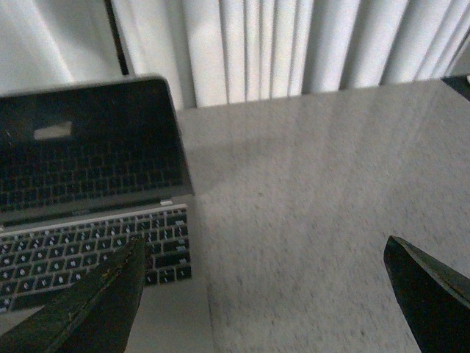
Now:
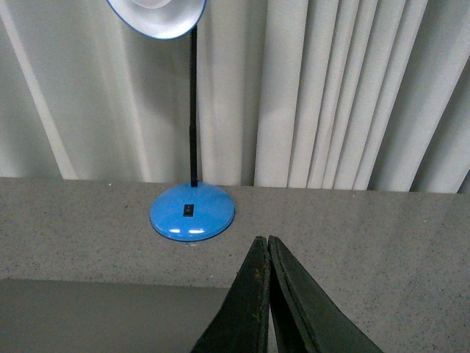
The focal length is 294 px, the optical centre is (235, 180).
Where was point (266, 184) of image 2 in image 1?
[208, 103]
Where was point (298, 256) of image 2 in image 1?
[243, 161]
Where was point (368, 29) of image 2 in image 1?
out of view
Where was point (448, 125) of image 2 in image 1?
[365, 19]
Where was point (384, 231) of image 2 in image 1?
[316, 127]
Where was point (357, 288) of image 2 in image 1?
[294, 177]
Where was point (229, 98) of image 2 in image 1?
[152, 18]
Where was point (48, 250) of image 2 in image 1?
hidden
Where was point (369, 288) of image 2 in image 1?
[303, 175]
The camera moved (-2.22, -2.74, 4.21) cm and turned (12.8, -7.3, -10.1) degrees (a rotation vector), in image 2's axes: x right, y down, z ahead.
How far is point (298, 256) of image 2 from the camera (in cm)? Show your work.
Match in image 1: (243, 161)
Lens distortion: small
With the camera's turn undone = (243, 161) rotated by (-12.8, 7.3, 10.1) degrees = (278, 232)
Parallax in y = 232 - 256 = -24 px
Pixels from centre = 232 - 180 = 52 px
Depth = (focal length × move down - pixels from centre × move ahead) / parallax = (294 × (-2.74) - 52 × 4.21) / (-24) = (-805.56 - 218.92) / (-24) = -1024.48 / (-24) = 42.7 cm
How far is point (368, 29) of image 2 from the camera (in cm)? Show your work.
Match in image 1: out of view, so can't triangulate
Depth by eye ≈ 39.3 cm
